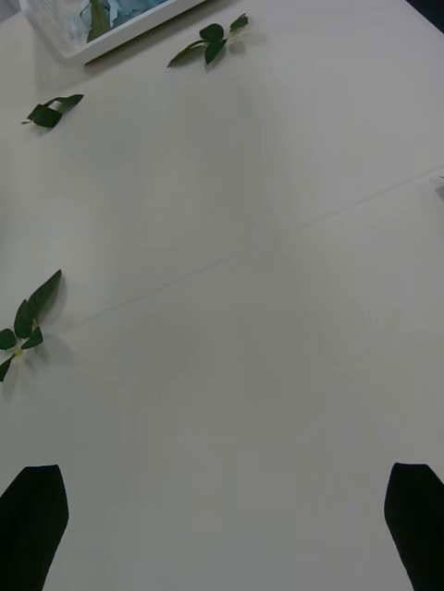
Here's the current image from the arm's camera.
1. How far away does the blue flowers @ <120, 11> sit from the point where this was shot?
Somewhere near 0.698 m.
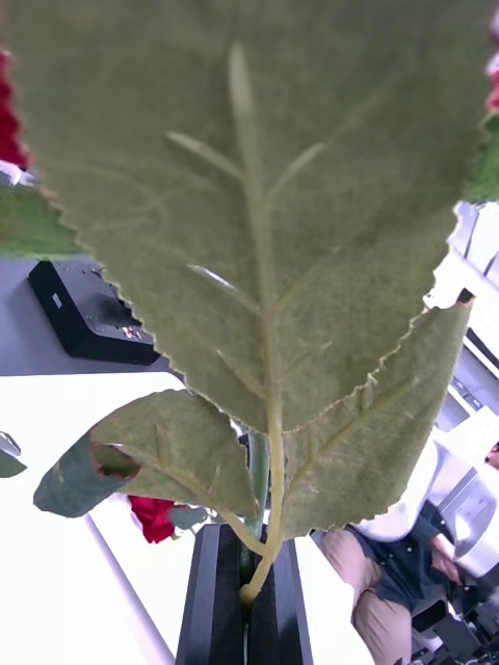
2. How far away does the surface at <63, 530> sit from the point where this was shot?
Somewhere near 0.463 m.
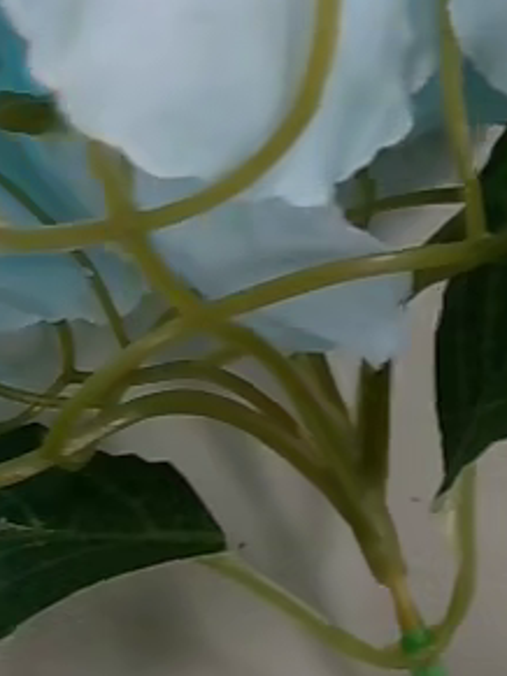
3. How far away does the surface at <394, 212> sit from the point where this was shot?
Somewhere near 0.125 m.
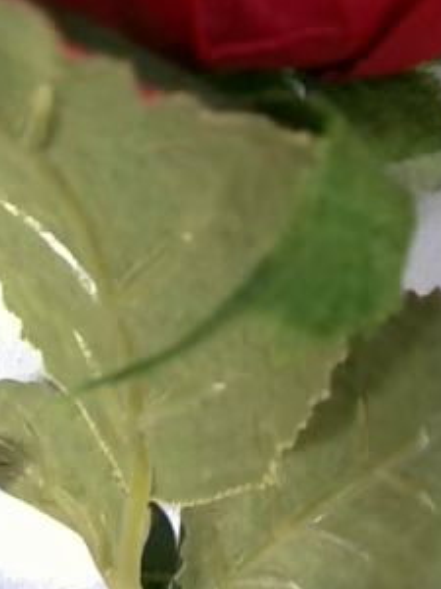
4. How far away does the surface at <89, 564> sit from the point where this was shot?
Somewhere near 0.113 m.
